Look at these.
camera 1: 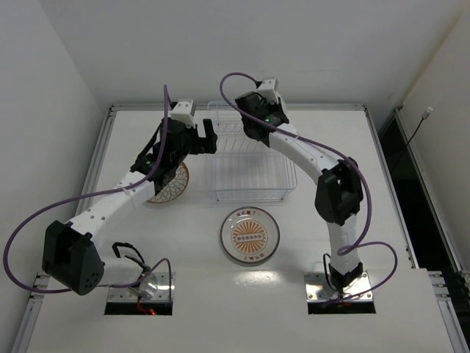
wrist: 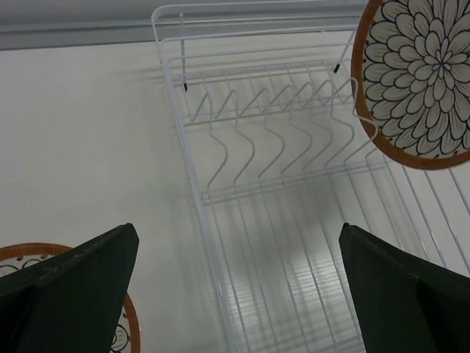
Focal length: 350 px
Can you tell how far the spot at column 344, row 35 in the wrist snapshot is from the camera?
It's about 55.8 cm away.
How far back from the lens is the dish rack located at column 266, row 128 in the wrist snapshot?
Around 46.3 cm.
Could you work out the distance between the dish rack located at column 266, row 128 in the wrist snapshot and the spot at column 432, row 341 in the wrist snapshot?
I get 40.5 cm.
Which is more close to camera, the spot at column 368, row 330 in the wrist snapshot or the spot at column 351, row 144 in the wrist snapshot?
That would be the spot at column 368, row 330 in the wrist snapshot.
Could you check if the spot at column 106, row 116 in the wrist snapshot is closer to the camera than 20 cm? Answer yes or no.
No.
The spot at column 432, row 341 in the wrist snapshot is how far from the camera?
Roughly 7.0 cm.
